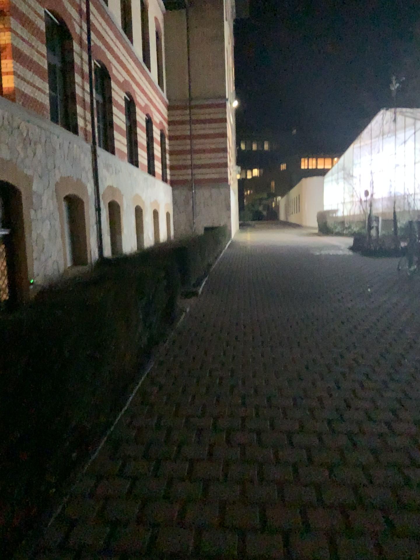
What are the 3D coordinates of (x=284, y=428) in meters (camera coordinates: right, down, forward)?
(0.50, 1.03, 3.10)

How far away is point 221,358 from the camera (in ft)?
14.9

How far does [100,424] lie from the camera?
319cm

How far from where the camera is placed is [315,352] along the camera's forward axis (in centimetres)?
471

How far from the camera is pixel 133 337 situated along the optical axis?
4.50 meters

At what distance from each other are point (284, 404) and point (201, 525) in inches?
57.4

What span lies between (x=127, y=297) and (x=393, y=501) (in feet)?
8.94

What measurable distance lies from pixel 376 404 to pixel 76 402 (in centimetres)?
214

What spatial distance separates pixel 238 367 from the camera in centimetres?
428

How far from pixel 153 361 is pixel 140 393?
2.71ft

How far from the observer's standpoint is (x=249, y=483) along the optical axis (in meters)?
2.50

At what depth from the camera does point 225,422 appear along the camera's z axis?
10.5ft

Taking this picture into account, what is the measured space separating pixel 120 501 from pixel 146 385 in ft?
5.12

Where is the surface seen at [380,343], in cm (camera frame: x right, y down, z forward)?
(180, 73, 489)

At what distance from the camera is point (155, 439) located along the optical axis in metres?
2.98

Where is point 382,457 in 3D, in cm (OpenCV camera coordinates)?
(102, 107, 273)

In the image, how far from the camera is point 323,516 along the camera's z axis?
2223 millimetres
